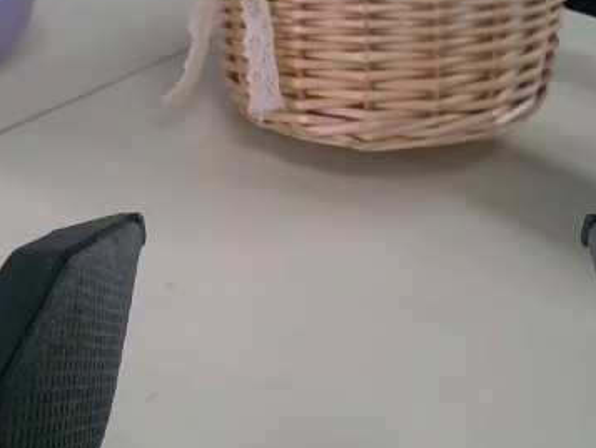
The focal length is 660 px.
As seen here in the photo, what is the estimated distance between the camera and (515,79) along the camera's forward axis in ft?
1.067

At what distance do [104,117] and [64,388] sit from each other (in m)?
0.313

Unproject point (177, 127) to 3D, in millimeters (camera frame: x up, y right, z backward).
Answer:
(54, -67, -367)

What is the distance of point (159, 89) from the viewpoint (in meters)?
0.399

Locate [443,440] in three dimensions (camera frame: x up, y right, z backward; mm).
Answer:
(-73, 49, -225)

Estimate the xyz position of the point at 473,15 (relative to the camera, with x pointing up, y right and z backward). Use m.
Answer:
(0.095, 0.080, -0.296)

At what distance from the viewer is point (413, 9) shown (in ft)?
0.953

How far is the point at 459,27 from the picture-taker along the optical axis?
0.975ft

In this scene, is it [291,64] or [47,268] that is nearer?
[47,268]

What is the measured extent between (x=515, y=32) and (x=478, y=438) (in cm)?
18.9

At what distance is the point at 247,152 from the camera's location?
0.357 metres

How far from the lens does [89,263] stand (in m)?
0.081

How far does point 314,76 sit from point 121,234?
0.761ft

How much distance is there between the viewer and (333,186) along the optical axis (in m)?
0.343

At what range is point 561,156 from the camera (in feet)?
1.320

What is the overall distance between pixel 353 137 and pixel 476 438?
0.499ft

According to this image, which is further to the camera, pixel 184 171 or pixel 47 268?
pixel 184 171

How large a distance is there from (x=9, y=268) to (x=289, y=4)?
0.250 meters

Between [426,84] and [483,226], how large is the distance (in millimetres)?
78

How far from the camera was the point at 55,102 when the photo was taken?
0.372 metres
